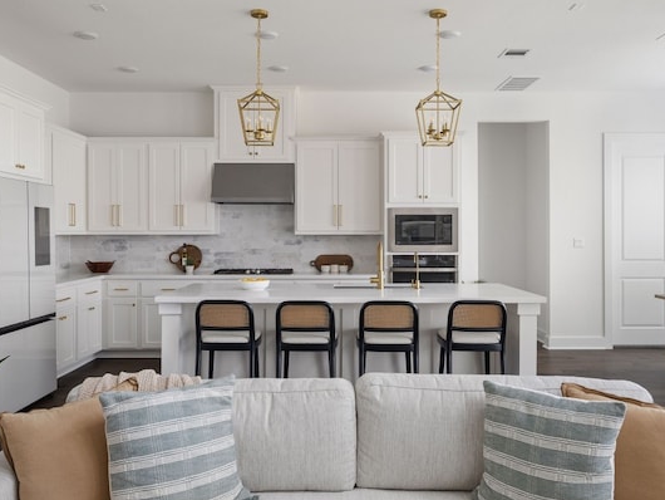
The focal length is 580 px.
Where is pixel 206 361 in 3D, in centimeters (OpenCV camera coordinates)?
(-94, 82, 435)

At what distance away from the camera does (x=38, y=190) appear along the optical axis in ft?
15.3

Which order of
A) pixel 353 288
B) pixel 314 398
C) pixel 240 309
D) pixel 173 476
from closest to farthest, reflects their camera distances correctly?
pixel 173 476 < pixel 314 398 < pixel 240 309 < pixel 353 288

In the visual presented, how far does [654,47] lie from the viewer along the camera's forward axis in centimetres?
505

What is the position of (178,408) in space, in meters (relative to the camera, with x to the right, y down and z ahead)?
(-0.49, 0.51, 1.88)

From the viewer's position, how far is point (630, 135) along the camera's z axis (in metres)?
6.83

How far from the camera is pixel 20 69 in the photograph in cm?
563

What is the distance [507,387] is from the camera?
78.6 inches

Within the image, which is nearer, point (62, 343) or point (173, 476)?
point (173, 476)

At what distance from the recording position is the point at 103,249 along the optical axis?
6855 millimetres

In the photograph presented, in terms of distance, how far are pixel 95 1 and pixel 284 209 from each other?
3.30 metres

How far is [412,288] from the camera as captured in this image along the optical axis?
4649 millimetres

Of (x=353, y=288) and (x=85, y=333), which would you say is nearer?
(x=353, y=288)

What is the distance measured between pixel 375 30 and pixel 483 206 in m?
3.87

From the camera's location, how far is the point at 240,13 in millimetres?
4234

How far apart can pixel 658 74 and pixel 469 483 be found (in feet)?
18.1

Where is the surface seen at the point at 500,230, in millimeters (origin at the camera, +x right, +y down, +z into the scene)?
(2272, -264, 7894)

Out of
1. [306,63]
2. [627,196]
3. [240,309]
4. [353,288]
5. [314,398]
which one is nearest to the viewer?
[314,398]

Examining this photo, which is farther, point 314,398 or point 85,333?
point 85,333

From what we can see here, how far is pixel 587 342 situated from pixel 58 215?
6.06m

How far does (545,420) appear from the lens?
6.00ft

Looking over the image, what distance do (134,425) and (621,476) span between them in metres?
1.51

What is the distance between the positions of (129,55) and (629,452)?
199 inches
